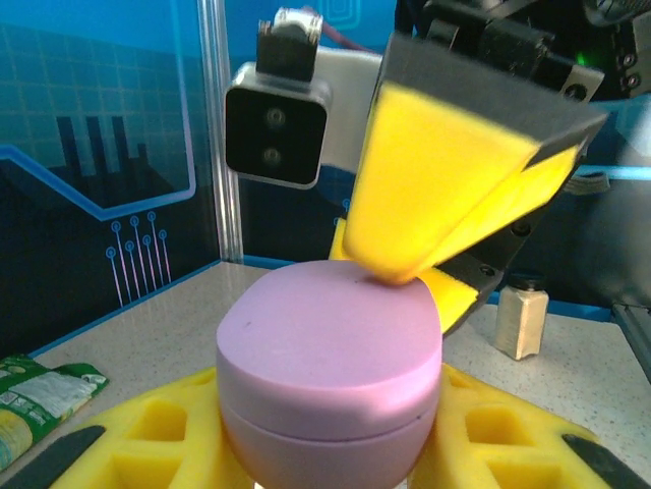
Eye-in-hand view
Query: Which is closer to the camera if you compare pixel (483, 205) and pixel (169, 316)?
Result: pixel (483, 205)
Query: Would you say pixel (326, 116) sits under 8 centimeters away from the camera?
Result: no
Query: Guess how far pixel (645, 266) is from the lens. A rough figure will do.
Result: 59 centimeters
Query: How far is pixel (48, 333) from me, looking through this camera? A rough figure will do.
Result: 56 centimeters
